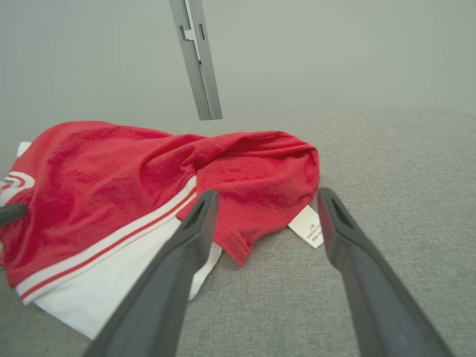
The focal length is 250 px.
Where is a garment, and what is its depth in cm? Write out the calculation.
Position in the image: (109, 180)
Opposite edges: (3, 265), (279, 132)
Span in the image = √((279 − 3)² + (265 − 132)²) = 306 px
Actual span ≈ 26.0 cm
Distance = focal length × actual span ÷ span in the image = 250 × 26.0 ÷ 306 = 21.2 cm
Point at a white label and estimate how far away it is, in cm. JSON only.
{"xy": [304, 225], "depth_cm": 21.8}
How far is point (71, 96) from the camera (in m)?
0.740
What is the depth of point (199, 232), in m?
0.084
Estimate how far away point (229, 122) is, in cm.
42.9
